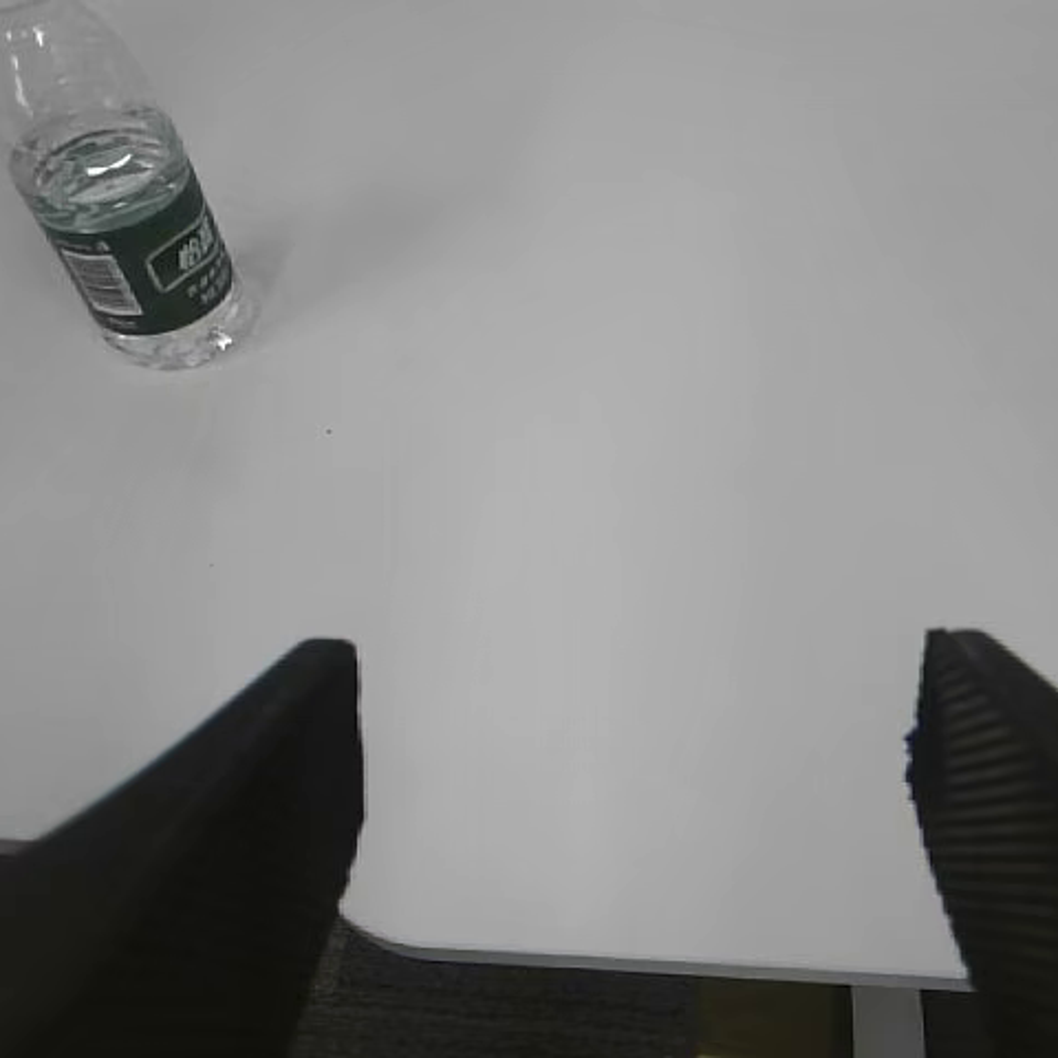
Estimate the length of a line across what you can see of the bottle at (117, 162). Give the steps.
True size ~ 5.7 cm
Endpoints: (33, 211), (176, 128)
Size in the image = sqrt((176 - 33)**2 + (211 - 128)**2) = 165 px
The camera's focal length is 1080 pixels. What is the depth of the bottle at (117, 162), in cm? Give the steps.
Depth = focal length * true size / size in the image = 1080 * 5.7 / 165 = 37.3 cm
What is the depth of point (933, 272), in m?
0.49
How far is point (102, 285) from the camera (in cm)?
40.9
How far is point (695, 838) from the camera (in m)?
0.34
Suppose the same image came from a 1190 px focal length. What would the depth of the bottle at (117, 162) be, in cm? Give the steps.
Depth = focal length * true size / size in the image = 1190 * 5.7 / 165 = 41.1 cm
